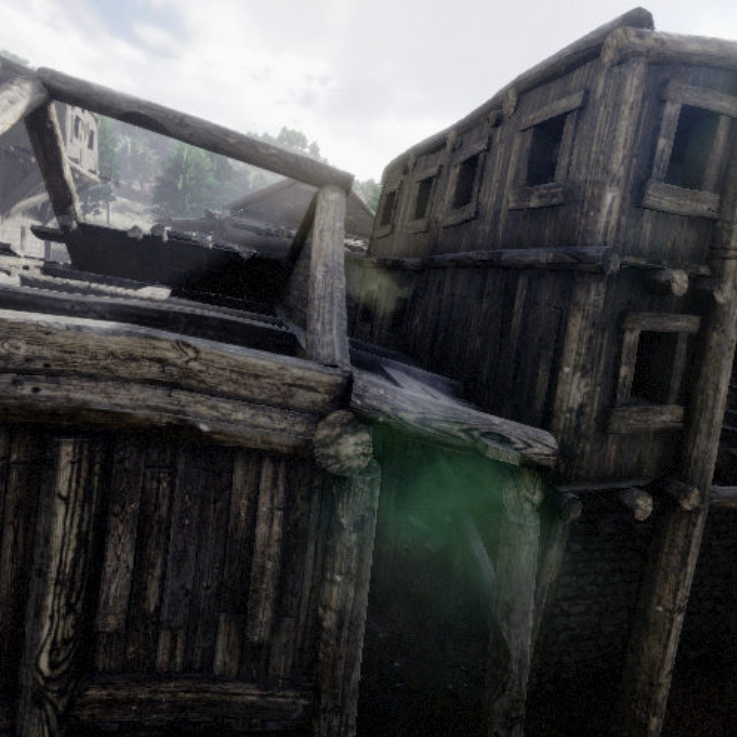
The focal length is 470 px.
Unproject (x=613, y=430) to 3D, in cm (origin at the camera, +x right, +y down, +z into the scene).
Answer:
(307, 77, 586)

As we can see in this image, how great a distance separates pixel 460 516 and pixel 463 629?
350 cm

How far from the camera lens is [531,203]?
21.3 feet

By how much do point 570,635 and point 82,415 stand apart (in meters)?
9.20

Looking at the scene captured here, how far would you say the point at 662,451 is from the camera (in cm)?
637

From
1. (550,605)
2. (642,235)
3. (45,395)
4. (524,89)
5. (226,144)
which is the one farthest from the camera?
(550,605)

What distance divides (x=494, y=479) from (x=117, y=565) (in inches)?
147

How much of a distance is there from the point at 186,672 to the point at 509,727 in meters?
3.52

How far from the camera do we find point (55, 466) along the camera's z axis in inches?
152

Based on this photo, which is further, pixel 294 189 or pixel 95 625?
pixel 294 189

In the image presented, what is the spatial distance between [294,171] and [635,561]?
9.82 meters

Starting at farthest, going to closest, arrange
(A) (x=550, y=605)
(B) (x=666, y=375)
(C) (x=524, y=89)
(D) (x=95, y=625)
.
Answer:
1. (A) (x=550, y=605)
2. (C) (x=524, y=89)
3. (B) (x=666, y=375)
4. (D) (x=95, y=625)

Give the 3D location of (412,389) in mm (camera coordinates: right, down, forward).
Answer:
(562, 241, 5874)

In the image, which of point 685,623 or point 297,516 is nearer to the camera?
point 297,516

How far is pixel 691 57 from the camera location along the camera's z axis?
5.33 meters

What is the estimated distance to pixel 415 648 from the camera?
30.9 feet

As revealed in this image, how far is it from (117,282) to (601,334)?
887 cm

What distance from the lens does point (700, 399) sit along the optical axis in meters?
6.20

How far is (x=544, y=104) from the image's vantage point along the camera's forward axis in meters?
6.56

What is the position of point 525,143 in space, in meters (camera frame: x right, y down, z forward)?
(2.38, -3.42, 6.83)

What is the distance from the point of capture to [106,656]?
4.31 m

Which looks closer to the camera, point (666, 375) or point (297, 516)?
point (297, 516)

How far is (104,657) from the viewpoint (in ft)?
14.1
